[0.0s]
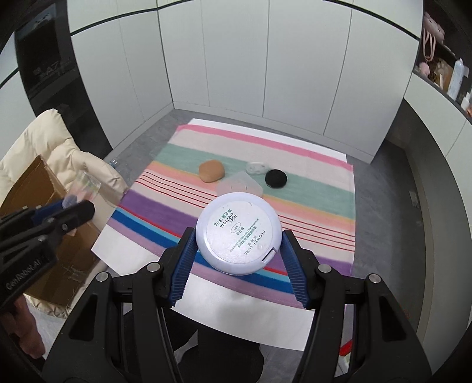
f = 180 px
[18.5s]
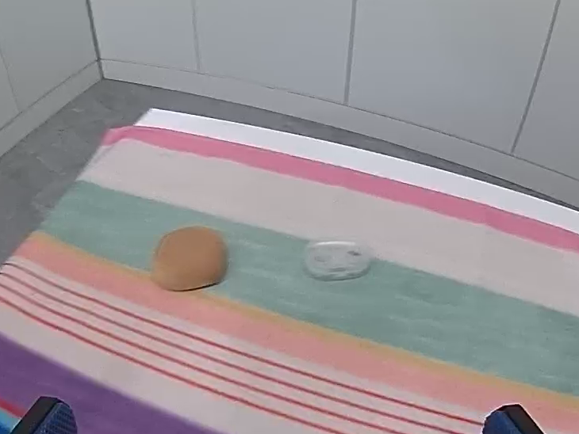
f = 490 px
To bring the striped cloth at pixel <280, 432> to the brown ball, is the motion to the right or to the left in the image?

left

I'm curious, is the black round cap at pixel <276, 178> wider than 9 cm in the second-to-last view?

no

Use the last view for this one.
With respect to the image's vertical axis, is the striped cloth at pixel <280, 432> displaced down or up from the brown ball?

down

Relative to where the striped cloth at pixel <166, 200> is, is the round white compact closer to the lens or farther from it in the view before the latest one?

closer

